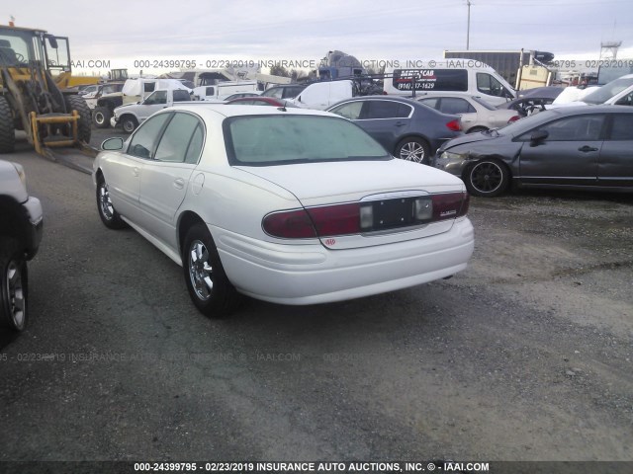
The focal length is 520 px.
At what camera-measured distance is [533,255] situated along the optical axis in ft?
17.6

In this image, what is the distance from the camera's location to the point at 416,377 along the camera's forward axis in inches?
121

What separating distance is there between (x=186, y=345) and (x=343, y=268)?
1197 millimetres

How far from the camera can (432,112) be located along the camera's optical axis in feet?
33.6

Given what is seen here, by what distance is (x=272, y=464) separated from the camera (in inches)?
93.4

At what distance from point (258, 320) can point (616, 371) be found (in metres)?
2.35

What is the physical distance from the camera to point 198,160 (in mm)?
3871

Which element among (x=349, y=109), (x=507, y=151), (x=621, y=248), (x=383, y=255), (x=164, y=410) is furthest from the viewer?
(x=349, y=109)

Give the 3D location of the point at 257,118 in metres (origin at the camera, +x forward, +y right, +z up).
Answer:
(4.16, -0.47, 0.96)

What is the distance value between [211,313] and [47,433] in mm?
1332

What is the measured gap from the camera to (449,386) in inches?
117

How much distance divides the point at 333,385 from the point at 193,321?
1.28 m

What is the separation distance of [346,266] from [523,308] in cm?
175

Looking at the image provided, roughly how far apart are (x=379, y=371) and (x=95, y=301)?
2358 millimetres

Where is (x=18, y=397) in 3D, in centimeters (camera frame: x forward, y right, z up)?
(287, -165, -89)

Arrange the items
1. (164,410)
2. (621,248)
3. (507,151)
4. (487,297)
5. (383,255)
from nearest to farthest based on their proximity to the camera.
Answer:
1. (164,410)
2. (383,255)
3. (487,297)
4. (621,248)
5. (507,151)

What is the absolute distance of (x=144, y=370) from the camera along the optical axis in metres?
3.12

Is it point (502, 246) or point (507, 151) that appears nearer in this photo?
point (502, 246)

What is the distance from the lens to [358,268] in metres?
3.16

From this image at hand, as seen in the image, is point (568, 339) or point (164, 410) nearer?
point (164, 410)

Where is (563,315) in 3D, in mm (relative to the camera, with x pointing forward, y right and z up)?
(3938, 1874, -597)

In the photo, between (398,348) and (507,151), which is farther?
(507,151)

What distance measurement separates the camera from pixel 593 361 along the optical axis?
3254mm
